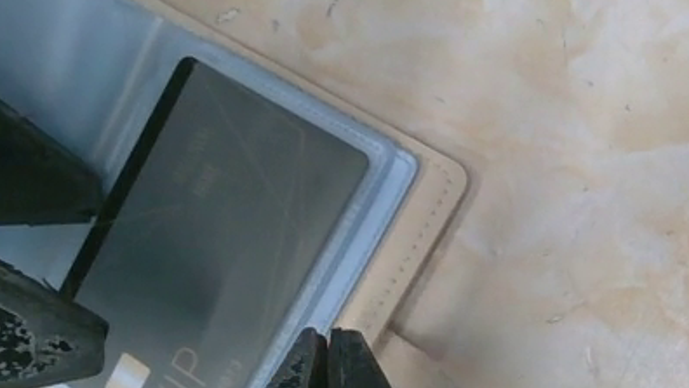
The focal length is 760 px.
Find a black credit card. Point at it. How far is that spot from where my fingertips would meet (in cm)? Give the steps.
Where the fingertips would meet: pixel (333, 344), depth: about 14.9 cm
Black credit card: pixel (237, 183), depth: about 18.1 cm
Ahead = object depth - fingertip depth = 18.1 - 14.9 = 3.2 cm
Right of the fingertips: about -2.4 cm
Down from the fingertips: about -3.4 cm
Straight-line distance = sqrt(ahead^2 + right^2 + down^2) = sqrt(3.2^2 + (-2.4)^2 + (-3.4)^2) = 5.2 cm
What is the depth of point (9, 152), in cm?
17.2
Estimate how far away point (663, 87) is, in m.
0.166
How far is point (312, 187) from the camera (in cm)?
17.8
